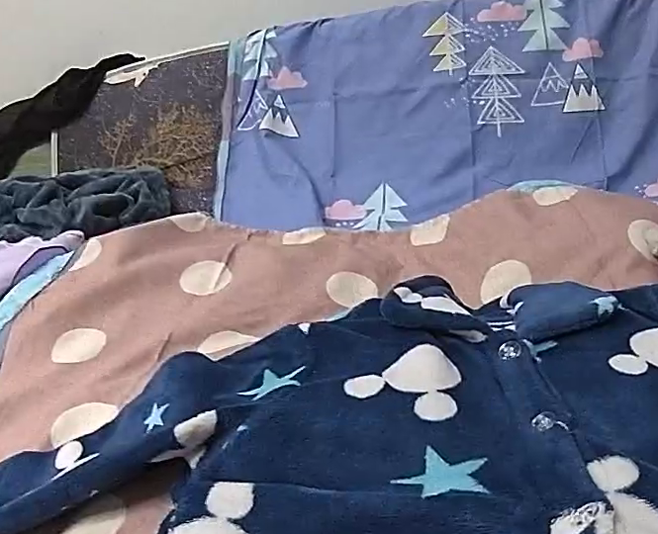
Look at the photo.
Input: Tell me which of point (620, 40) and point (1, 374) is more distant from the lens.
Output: point (620, 40)
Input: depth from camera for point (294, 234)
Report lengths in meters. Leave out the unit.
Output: 0.929
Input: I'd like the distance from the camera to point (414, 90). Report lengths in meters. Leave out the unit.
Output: 1.166
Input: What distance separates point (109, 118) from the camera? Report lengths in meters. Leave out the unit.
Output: 1.348
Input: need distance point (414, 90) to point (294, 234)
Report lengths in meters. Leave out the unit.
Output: 0.436
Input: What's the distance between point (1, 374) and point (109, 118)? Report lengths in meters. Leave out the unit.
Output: 0.859
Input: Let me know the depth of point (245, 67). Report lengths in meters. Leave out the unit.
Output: 1.275
